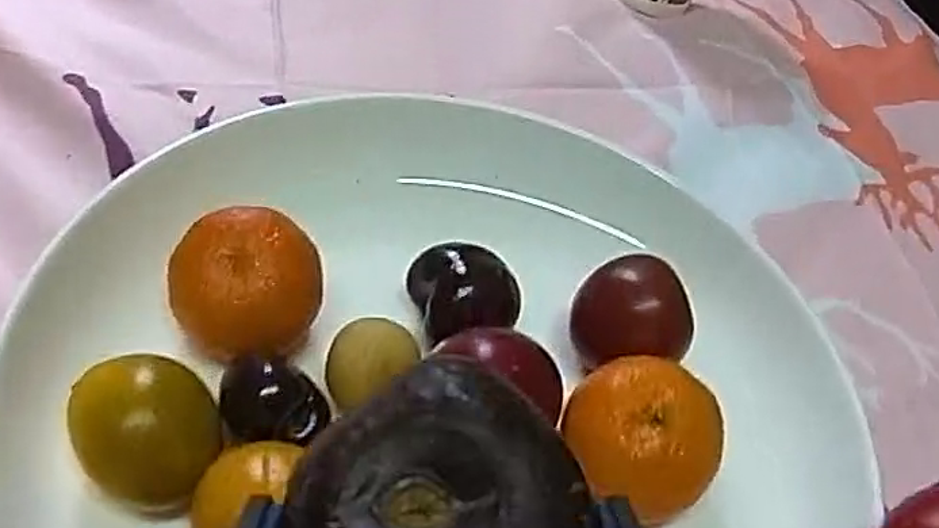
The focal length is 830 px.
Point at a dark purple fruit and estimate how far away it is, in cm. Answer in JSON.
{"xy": [265, 398], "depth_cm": 20.8}
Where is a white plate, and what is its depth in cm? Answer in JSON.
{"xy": [384, 178], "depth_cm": 28.8}
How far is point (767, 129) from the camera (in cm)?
37.1
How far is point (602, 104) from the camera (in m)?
0.367
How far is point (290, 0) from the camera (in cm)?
38.1
